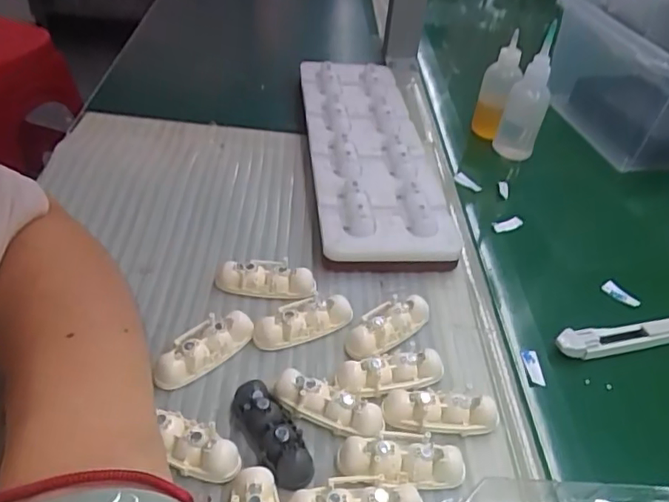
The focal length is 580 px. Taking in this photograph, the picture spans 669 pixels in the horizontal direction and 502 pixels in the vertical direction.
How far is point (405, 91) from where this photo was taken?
659 mm

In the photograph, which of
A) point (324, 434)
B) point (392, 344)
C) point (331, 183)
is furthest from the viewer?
point (331, 183)

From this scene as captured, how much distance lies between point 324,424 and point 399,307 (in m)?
0.094

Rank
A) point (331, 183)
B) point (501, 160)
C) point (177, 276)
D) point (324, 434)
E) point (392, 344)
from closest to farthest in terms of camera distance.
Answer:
point (324, 434) < point (392, 344) < point (177, 276) < point (331, 183) < point (501, 160)

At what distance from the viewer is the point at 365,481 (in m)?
0.277

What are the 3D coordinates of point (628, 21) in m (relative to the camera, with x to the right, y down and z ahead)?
(0.337, -0.262, 0.652)

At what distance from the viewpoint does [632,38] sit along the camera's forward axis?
0.625 m

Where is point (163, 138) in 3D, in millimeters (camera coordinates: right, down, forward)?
(-151, -99, 518)

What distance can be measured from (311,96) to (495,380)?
0.347 metres

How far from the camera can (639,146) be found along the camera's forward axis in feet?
1.799

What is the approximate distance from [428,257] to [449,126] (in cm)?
25.8

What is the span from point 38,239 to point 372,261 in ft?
0.682

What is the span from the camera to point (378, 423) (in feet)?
1.005

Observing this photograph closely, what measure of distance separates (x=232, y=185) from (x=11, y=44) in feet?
3.686

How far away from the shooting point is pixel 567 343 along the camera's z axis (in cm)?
36.7

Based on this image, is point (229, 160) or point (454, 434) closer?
point (454, 434)

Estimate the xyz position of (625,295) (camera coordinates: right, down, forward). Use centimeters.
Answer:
(21.8, 3.3, 42.5)

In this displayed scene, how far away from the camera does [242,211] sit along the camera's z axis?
43.9cm

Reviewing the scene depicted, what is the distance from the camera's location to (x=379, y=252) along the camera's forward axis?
402 millimetres

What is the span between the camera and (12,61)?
1.309m

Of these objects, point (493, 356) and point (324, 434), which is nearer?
point (324, 434)

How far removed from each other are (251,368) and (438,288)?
14.1 cm
